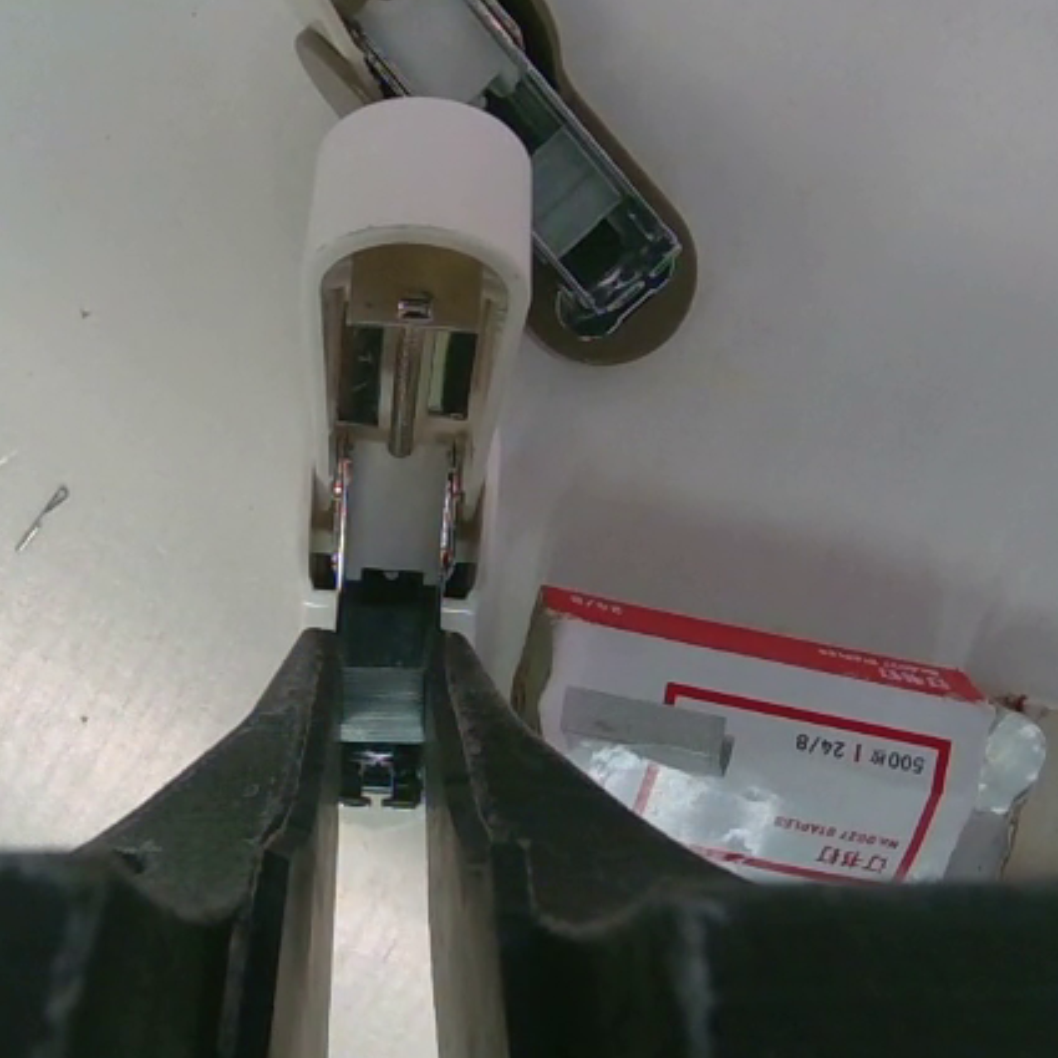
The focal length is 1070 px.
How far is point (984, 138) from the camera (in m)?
0.161
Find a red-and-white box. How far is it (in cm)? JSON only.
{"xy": [787, 750], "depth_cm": 15.4}
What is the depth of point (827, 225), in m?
0.163
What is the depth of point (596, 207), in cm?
14.7
